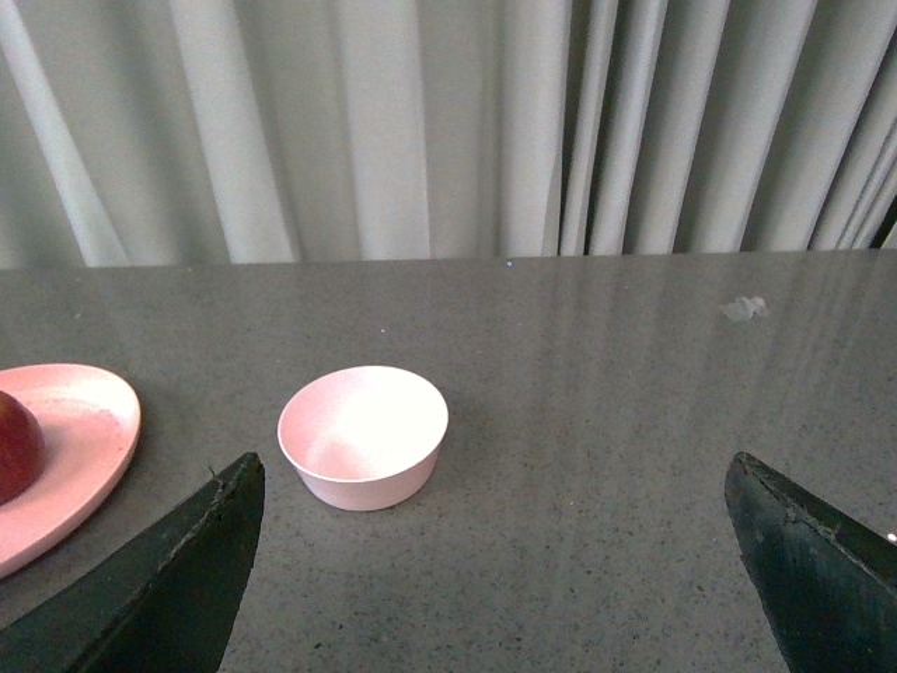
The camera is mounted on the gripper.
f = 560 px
Query: To centre the apple in the photo, should the apple be slid right or left, as seen from the camera?
Result: Right.
Query: Would cropping away the right half of this picture keep the apple in view?
Result: Yes.
